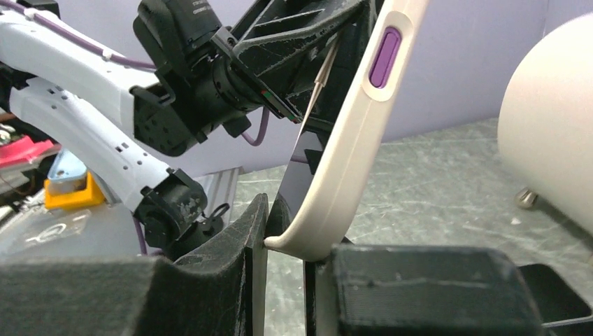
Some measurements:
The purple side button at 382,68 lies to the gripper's right.
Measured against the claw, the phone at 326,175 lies right.
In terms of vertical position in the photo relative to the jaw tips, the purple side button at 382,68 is further up.
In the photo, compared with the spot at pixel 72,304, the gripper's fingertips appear higher.
